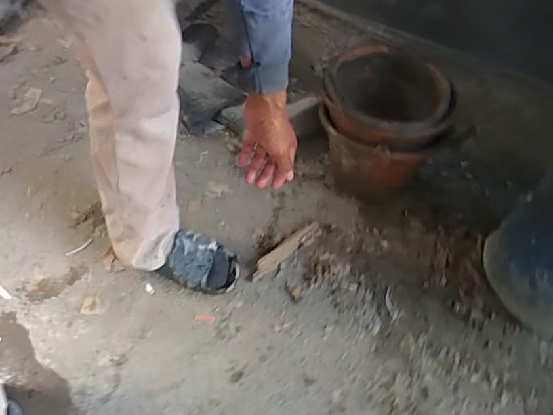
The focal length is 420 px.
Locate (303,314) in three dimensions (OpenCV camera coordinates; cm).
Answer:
(5.4, 21.7, 84.9)

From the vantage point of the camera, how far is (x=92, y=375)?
0.746 m

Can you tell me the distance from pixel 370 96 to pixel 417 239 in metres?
0.359

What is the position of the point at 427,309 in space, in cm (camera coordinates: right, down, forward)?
(31.0, 21.0, 86.6)

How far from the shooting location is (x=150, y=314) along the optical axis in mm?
832

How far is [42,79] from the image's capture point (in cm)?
134.6

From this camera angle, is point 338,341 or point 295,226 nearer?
point 338,341

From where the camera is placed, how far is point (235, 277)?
0.878 m

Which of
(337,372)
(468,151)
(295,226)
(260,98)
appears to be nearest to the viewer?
(260,98)

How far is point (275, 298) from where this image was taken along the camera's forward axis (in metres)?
0.872

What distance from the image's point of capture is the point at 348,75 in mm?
1068

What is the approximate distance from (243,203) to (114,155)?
0.447 meters

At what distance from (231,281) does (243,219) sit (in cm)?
18.3

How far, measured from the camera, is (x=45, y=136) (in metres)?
1.159

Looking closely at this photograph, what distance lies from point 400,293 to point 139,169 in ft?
1.925

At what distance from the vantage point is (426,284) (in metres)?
0.901

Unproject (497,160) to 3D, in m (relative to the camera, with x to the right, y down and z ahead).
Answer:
(0.552, -0.117, 1.056)

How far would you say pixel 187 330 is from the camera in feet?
2.677

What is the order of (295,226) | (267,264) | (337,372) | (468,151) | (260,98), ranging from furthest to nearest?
(468,151) > (295,226) > (267,264) > (337,372) > (260,98)

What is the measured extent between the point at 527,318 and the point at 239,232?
2.007ft

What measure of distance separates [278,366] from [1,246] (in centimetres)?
67.8

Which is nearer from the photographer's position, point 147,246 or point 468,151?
point 147,246

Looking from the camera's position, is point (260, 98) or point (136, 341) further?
point (136, 341)
